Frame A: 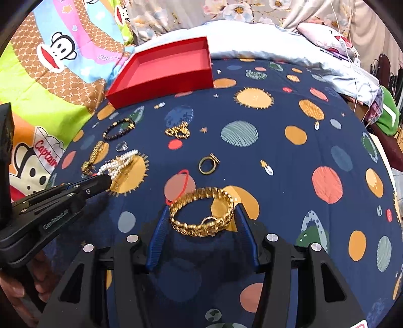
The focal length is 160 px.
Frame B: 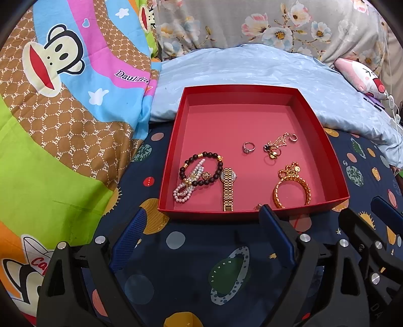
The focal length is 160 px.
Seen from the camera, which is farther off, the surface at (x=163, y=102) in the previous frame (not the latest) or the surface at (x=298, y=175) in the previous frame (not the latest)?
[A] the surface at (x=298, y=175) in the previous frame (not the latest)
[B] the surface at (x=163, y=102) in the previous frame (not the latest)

[B]

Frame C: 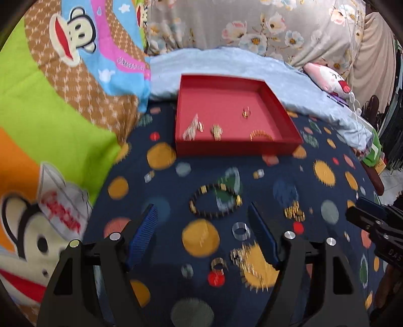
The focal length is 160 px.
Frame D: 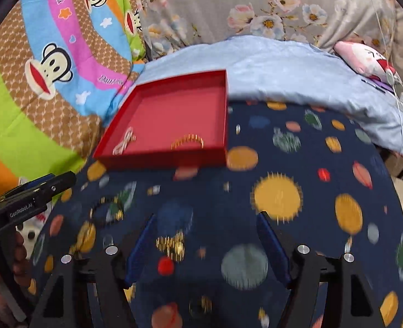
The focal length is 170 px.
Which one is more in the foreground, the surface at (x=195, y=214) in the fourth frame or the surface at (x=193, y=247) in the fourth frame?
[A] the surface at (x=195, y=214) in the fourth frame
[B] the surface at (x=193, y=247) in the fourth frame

[B]

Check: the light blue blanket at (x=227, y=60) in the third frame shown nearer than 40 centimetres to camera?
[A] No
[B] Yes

[A]

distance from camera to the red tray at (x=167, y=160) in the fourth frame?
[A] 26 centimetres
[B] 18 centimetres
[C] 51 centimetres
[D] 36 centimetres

[A]

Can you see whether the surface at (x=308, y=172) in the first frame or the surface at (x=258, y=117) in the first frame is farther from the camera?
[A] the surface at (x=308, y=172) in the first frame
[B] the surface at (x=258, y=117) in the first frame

[B]

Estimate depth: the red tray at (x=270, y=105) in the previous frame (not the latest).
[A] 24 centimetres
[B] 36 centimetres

[B]

